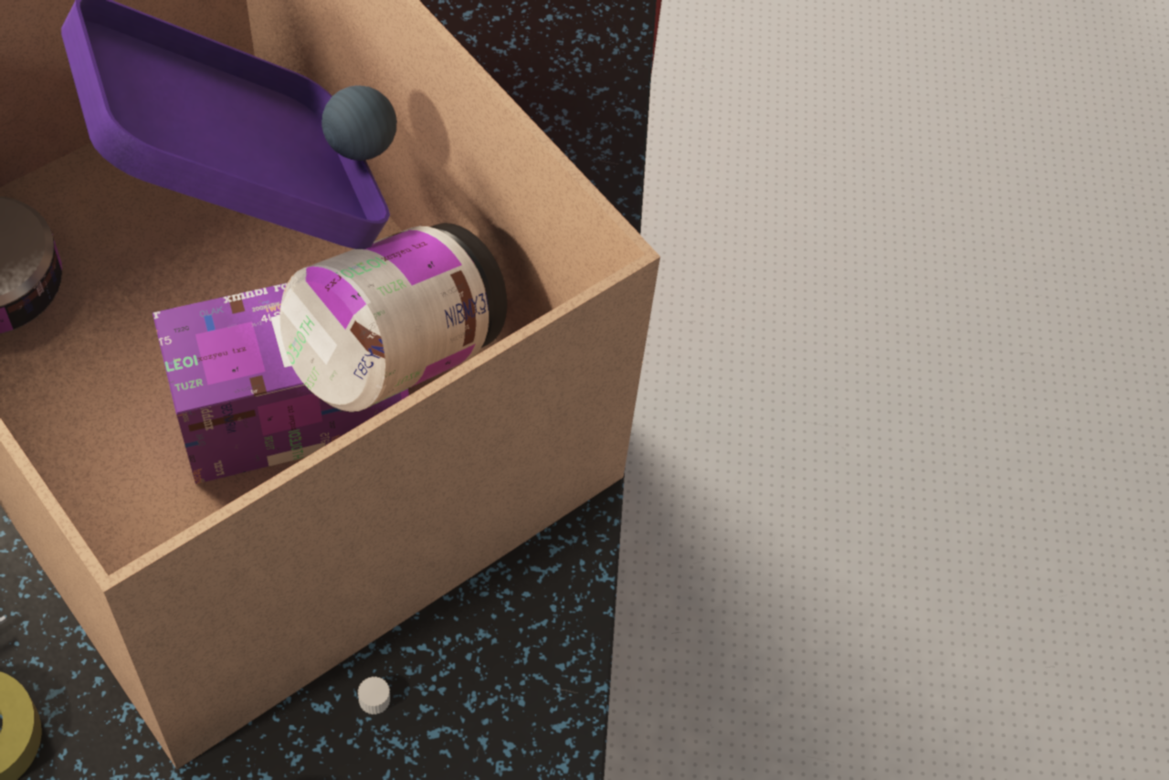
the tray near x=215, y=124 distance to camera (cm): 89.4
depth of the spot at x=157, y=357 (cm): 103.3
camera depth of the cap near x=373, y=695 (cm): 92.0
